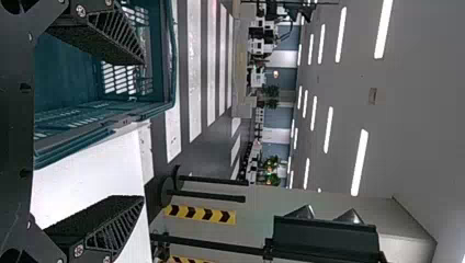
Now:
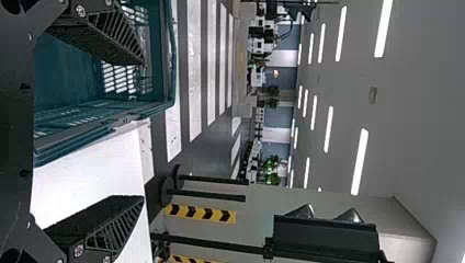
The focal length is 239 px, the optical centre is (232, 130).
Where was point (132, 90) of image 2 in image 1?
[132, 91]
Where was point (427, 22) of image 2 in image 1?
[426, 23]
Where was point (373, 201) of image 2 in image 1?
[373, 201]
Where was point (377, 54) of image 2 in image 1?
[377, 54]
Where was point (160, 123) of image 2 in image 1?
[160, 123]
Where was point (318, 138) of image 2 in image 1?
[318, 138]
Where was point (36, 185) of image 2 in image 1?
[36, 186]
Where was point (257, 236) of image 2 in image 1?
[257, 237]
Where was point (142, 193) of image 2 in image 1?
[141, 193]
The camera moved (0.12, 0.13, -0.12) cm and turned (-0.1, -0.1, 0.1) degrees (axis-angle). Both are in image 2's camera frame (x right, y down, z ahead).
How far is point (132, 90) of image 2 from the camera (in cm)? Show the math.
Same point in image 1: (132, 91)
Lens distortion: small
With the camera's turn undone = (132, 91) rotated by (0.1, 0.1, -0.1) degrees = (132, 91)
Disparity in y = 91 - 90 = 1 px, too small to triangulate
Depth ≈ 46.6 cm
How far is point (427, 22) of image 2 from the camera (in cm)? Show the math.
Same point in image 1: (426, 23)
Lens distortion: small
With the camera's turn undone = (426, 23) rotated by (0.1, 0.1, -0.1) degrees = (427, 22)
Disparity in x = 427 - 427 = 0 px, too small to triangulate
Depth ≈ 254.3 cm
